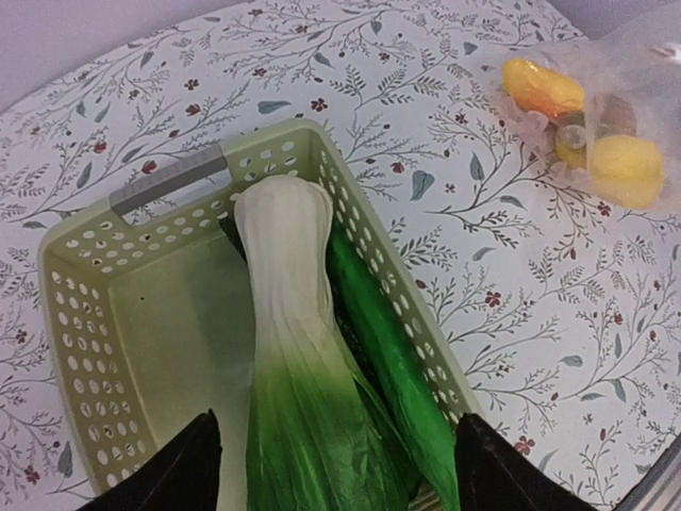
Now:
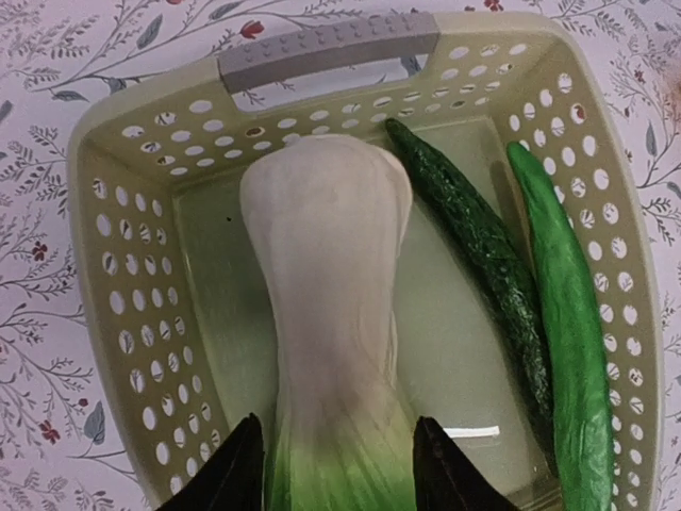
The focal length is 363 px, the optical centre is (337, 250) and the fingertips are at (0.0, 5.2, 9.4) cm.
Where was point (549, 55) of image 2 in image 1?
[312, 142]
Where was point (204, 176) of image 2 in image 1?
[125, 272]
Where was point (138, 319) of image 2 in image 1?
[87, 373]
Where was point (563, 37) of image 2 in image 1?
[313, 128]
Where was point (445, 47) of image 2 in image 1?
[233, 162]
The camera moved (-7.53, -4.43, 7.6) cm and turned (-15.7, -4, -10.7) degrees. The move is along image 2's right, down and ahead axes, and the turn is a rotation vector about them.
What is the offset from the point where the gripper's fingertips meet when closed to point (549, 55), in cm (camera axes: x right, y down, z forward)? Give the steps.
Same point in image 1: (312, 142)
Lens distortion: too large to triangulate
Depth ≈ 12.4 cm
Right of the camera ≈ 9.3 cm
Down from the camera ≈ -8.5 cm
Offset = (right, down, depth) - fingertips = (9.3, -8.5, 12.4) - (0.0, 5.2, 9.4) = (9.3, -13.7, 3.0) cm
Between the fingers? no
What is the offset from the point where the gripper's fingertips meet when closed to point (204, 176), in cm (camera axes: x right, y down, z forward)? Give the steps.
Same point in image 1: (125, 272)
Lens distortion: too large to triangulate
Depth ≈ 18.3 cm
Right of the camera ≈ -7.1 cm
Down from the camera ≈ -4.0 cm
Offset = (right, down, depth) - fingertips = (-7.1, -4.0, 18.3) - (0.0, 5.2, 9.4) = (-7.1, -9.2, 8.9) cm
Between the fingers? no
